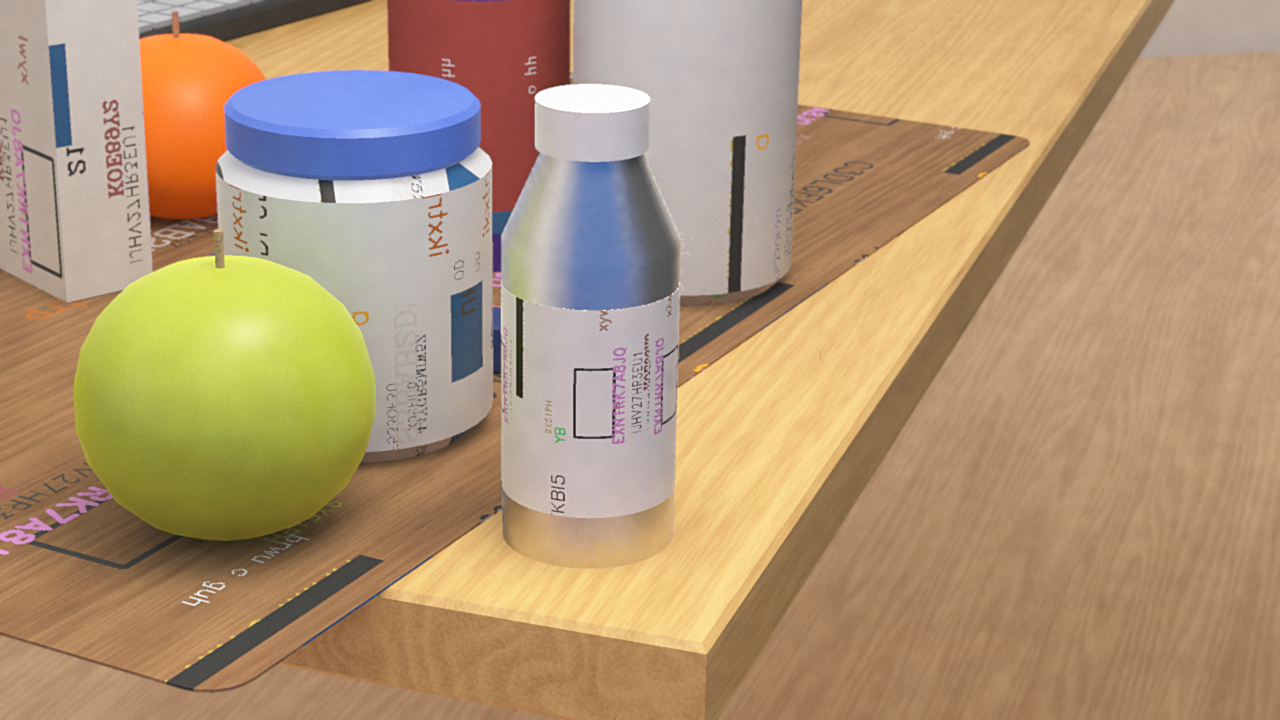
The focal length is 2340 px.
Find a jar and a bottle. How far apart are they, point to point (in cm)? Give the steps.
Jar: pixel (377, 230), depth ≈ 66.5 cm
Bottle: pixel (589, 339), depth ≈ 60.9 cm
Difference across the image ≈ 6.9 cm
Depth difference = 66.5 - 60.9 = 5.6 cm
Distance = √(difference across the image² + depth difference²) = √(6.9² + 5.6²) = 8.9 cm
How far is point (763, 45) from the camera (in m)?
0.804
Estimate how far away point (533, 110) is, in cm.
85.1
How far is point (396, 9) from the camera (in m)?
0.847
